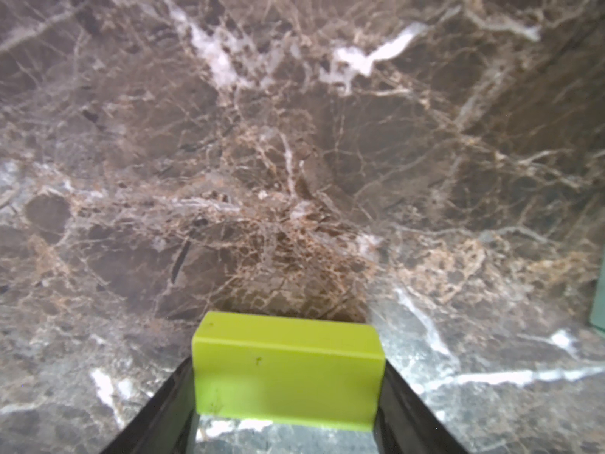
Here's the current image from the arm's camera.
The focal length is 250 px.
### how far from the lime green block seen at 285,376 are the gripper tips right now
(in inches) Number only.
0.6

